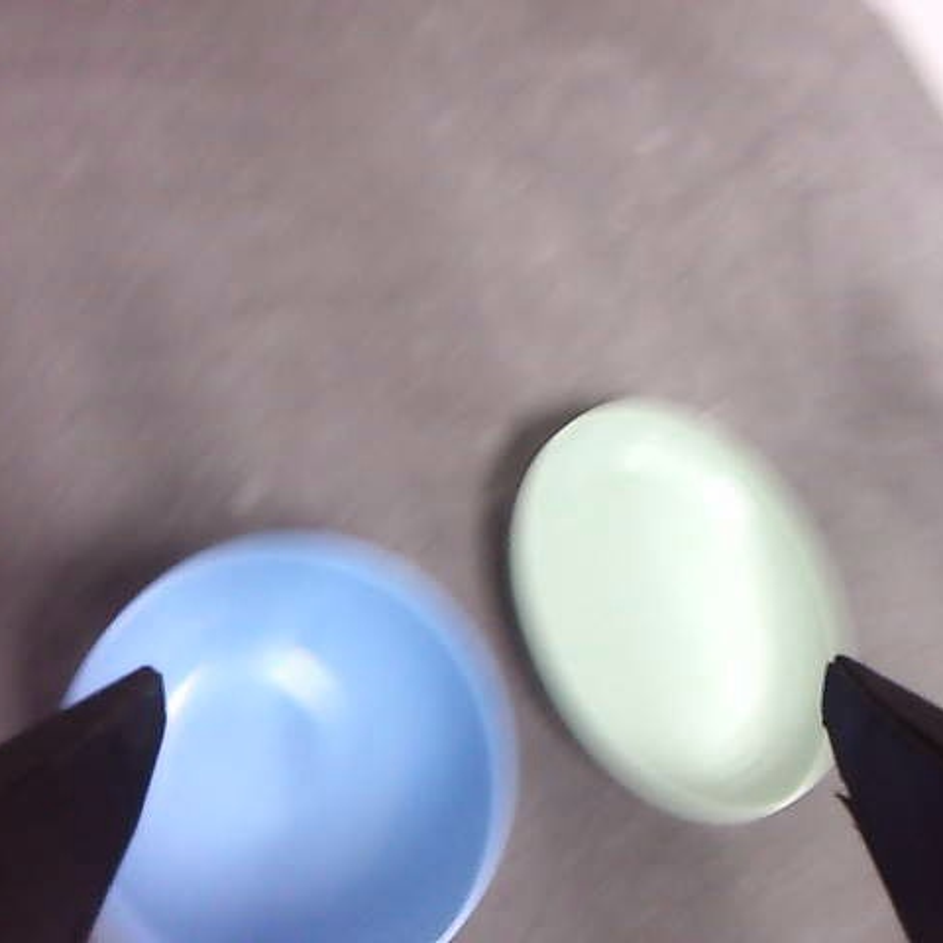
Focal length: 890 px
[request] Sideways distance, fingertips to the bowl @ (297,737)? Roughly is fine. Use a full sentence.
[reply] The off-center distance of the bowl @ (297,737) from the gripper centerline is 7 centimetres to the left.
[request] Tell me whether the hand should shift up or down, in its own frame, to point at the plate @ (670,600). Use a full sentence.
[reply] In the gripper's frame, pointing straight at the plate @ (670,600) requires the gripper to move down.
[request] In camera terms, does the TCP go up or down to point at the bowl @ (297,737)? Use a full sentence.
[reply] To point straight at the bowl @ (297,737), the robot's hand shifts in its camera picture down.
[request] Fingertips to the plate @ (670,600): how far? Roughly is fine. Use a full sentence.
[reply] The plate @ (670,600) is located 33 centimetres from the end effector's fingertips.
